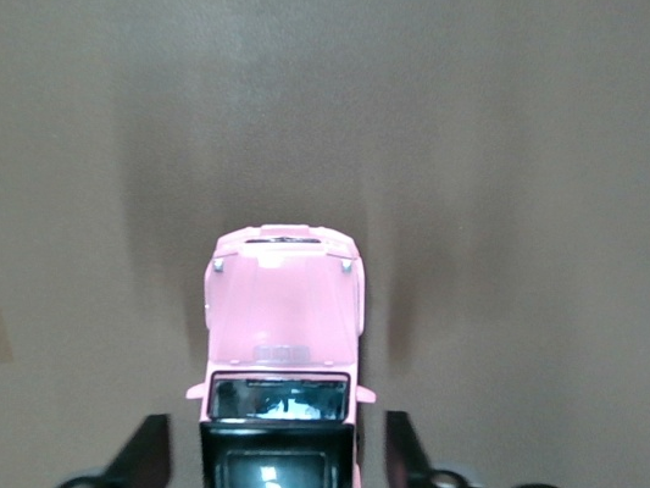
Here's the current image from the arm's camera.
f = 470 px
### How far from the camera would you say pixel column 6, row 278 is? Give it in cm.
15.4cm.

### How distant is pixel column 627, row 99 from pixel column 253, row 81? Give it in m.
0.115m.

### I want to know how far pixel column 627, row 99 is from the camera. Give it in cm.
14.8cm.

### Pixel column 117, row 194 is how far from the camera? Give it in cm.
15.1cm.

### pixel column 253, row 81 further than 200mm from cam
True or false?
False.

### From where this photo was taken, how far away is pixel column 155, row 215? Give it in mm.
152mm.

